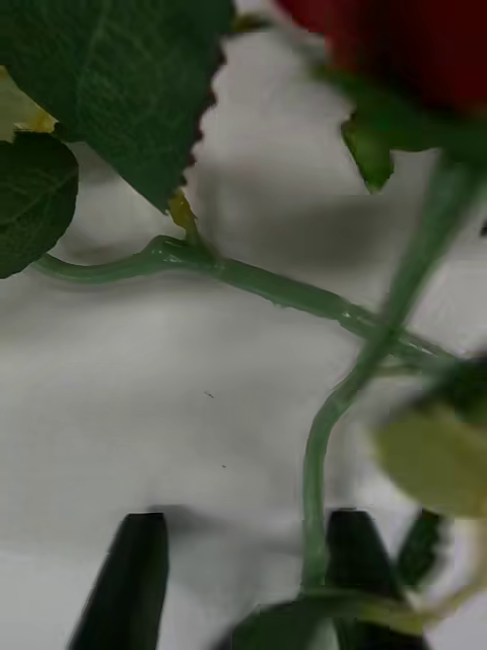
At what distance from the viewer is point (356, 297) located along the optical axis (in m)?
0.09

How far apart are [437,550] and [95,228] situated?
117mm

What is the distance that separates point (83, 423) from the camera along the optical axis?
101 millimetres

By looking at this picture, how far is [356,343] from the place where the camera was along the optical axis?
3.65 inches

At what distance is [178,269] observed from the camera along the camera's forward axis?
92 mm

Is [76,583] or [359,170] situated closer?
[359,170]

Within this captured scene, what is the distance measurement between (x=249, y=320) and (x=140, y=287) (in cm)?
2.6

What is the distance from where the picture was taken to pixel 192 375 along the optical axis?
0.10 metres

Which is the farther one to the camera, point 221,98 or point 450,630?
point 450,630

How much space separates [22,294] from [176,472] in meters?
0.06

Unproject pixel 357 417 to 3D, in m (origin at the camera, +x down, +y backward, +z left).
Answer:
(0.022, -0.097, -0.029)

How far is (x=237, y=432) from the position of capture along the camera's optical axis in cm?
9.9

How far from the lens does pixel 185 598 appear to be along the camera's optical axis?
110 millimetres

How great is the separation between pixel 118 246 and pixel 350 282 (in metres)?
0.05

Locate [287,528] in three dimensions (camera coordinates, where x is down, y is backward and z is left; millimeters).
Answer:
(53, -103, -13)

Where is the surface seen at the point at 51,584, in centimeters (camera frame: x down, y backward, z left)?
(7.3, -11.2, 5.3)

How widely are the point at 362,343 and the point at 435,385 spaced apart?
20mm

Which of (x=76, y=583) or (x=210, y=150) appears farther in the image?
(x=76, y=583)

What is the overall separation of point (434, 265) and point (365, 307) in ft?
0.06

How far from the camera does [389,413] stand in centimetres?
9.6

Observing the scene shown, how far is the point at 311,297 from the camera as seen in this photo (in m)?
0.09
